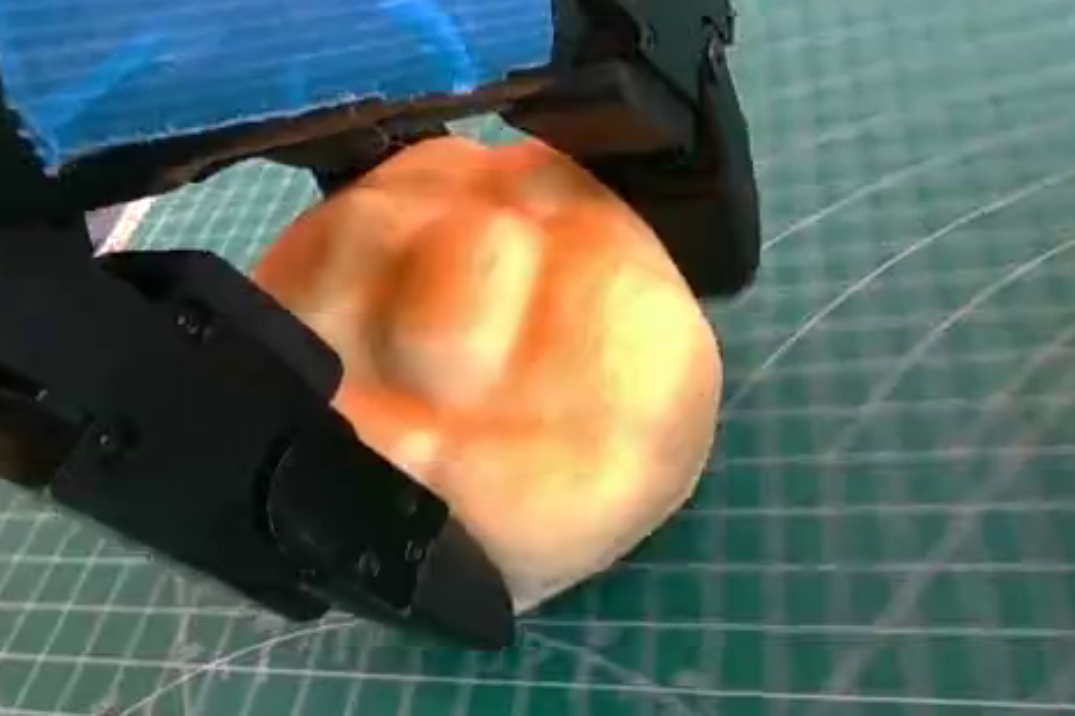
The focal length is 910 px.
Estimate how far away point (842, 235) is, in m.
0.19
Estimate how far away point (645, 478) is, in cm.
13.3
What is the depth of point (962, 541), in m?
0.14
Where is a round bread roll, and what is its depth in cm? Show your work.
Pixel: (496, 355)
Edge pixels: (377, 168), (656, 526)
Span in pixels = sqrt((656 - 377)^2 + (526 - 168)^2) = 454 px
Real span ≈ 7.0 cm
Depth = focal length * real span / span in pixels = 910 * 7.0 / 454 = 14.0 cm
